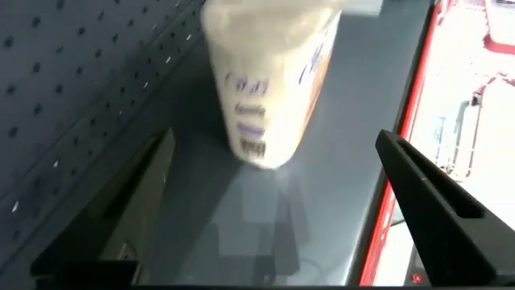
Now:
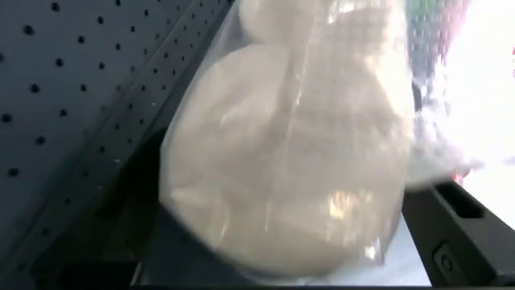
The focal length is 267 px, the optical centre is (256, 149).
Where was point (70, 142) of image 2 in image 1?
[131, 45]
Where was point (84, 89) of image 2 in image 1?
[145, 10]
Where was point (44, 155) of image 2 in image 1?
[115, 48]
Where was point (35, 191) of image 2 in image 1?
[106, 72]
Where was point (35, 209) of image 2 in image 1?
[105, 85]
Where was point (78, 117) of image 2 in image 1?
[139, 29]
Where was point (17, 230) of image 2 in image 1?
[94, 95]
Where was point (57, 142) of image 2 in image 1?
[124, 42]
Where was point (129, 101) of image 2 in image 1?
[173, 28]
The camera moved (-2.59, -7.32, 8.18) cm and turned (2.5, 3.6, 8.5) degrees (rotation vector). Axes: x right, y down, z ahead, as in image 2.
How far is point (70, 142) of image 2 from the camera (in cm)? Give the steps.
Match in image 1: (131, 45)
Lens distortion: small
With the camera's turn undone = (131, 45) rotated by (-2.5, -3.6, -8.5) degrees = (98, 76)
Disparity in y = 76 − 142 = -66 px
Pixels from centre = 76 − 149 = -73 px
Depth = (focal length × move down − pixels from centre × move ahead) ÷ disparity = (267 × (-7.32) − (-73) × 8.18) ÷ (-66) = (-1954.44 − (-597.14)) ÷ (-66) = -1357.3 ÷ (-66) = 20.6 cm
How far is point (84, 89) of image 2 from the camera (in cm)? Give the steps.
Match in image 1: (145, 10)
Lens distortion: small
With the camera's turn undone = (145, 10) rotated by (-2.5, -3.6, -8.5) degrees = (108, 40)
Disparity in y = 40 − 89 = -49 px
Pixels from centre = 40 − 149 = -109 px
Depth = (focal length × move down − pixels from centre × move ahead) ÷ disparity = (267 × (-7.32) − (-109) × 8.18) ÷ (-49) = (-1954.44 − (-891.62)) ÷ (-49) = -1062.82 ÷ (-49) = 21.7 cm
